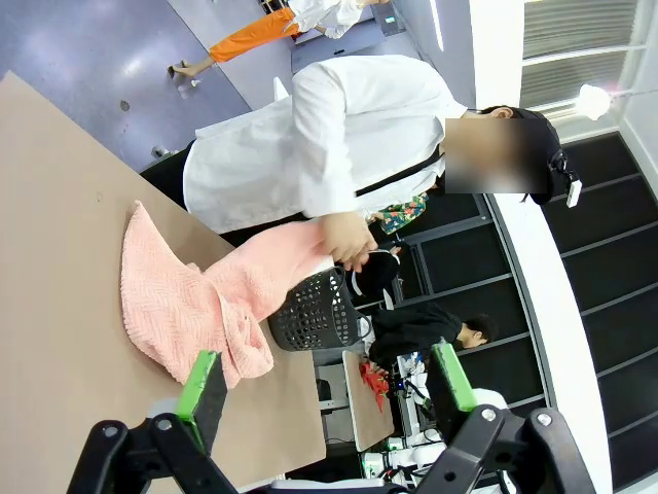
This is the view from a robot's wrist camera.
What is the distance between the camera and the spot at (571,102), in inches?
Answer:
About 147 in from the camera.
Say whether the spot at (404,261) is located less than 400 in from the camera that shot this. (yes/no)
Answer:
Yes.
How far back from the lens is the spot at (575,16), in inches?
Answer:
It's roughly 105 in from the lens.
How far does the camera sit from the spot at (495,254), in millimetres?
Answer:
Somewhere near 4694 mm.
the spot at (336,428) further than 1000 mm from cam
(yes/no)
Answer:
Yes.
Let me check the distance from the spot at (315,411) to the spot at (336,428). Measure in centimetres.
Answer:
It comes to 149 cm.
